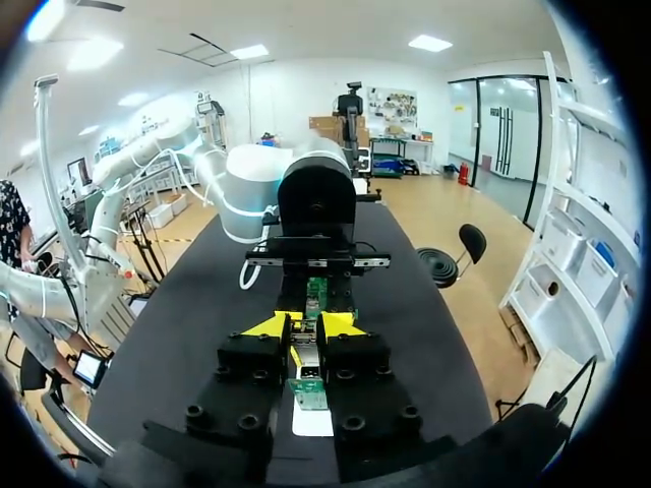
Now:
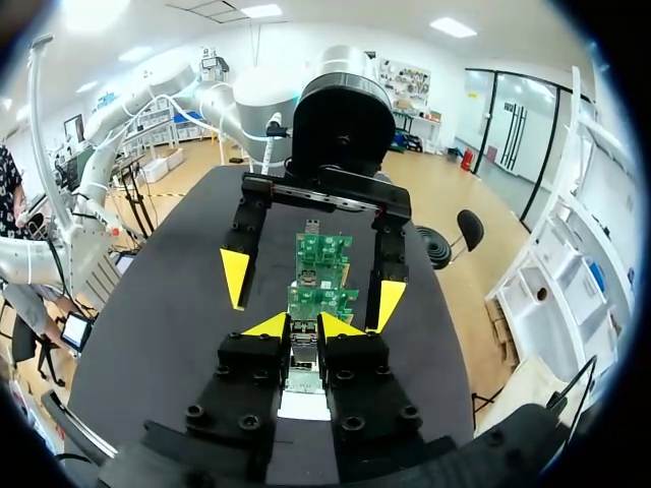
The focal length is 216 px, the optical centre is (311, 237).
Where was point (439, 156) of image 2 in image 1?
[436, 175]
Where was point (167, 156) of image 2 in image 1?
[171, 201]
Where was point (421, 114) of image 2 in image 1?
[413, 136]
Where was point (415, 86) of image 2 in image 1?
[404, 110]
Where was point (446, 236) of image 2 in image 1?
[450, 253]
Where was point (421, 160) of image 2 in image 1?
[419, 182]
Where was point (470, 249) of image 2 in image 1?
[475, 261]
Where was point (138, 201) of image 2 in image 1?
[147, 246]
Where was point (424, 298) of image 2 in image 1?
[429, 313]
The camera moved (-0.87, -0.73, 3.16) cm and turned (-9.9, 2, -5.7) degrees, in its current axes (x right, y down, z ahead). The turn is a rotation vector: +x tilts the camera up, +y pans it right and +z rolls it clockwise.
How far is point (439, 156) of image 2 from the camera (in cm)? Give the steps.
In image 1: (436, 175)
Lens distortion: too large to triangulate
Estimated depth ≈ 357.2 cm
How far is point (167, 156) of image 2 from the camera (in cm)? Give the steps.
In image 1: (171, 201)
Lens distortion: too large to triangulate
Estimated depth ≈ 263.0 cm
